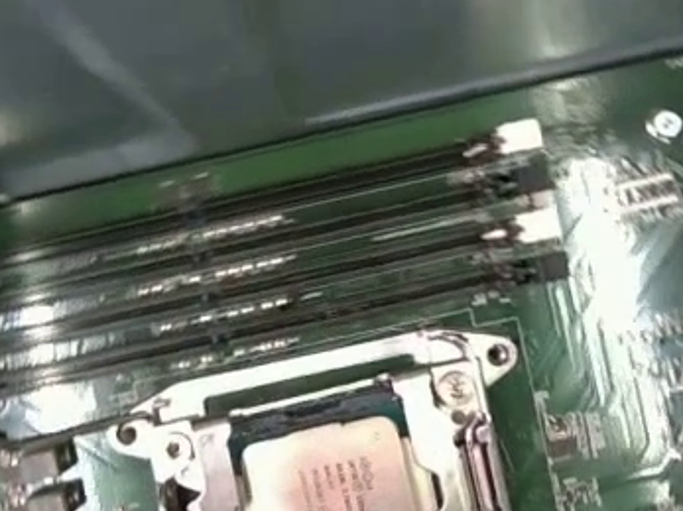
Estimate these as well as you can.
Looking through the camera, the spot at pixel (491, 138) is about 185 mm away.
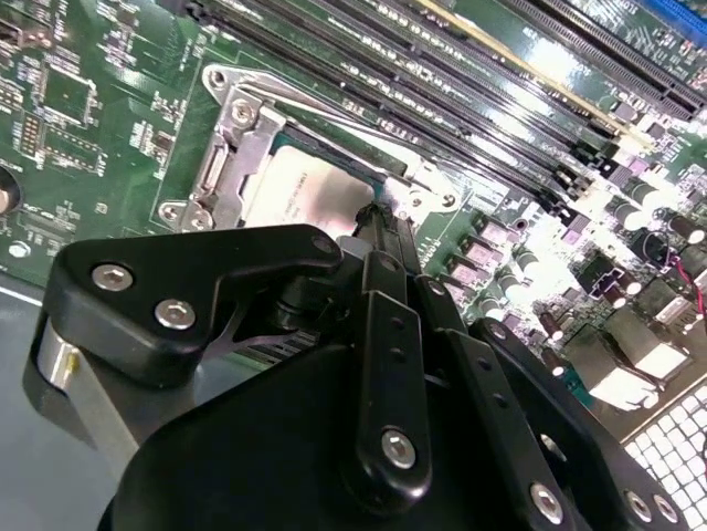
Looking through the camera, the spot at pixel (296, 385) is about 77 mm away.
